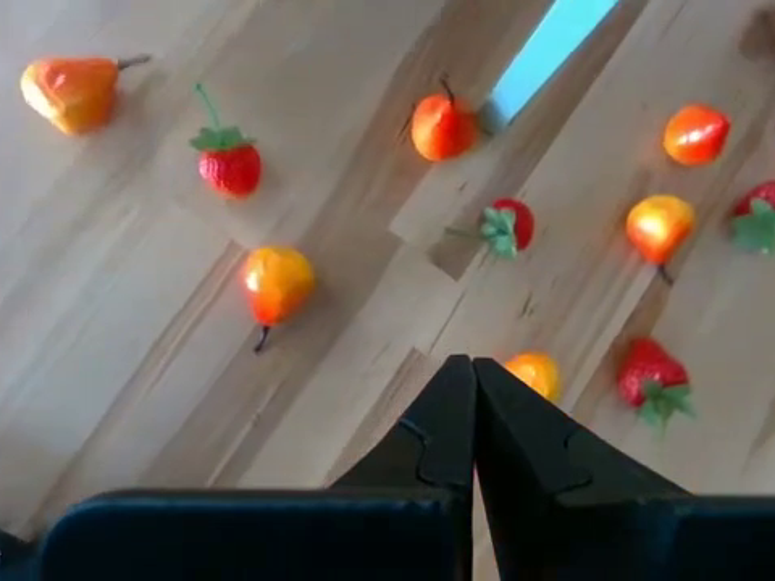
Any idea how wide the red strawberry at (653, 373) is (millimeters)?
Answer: 32
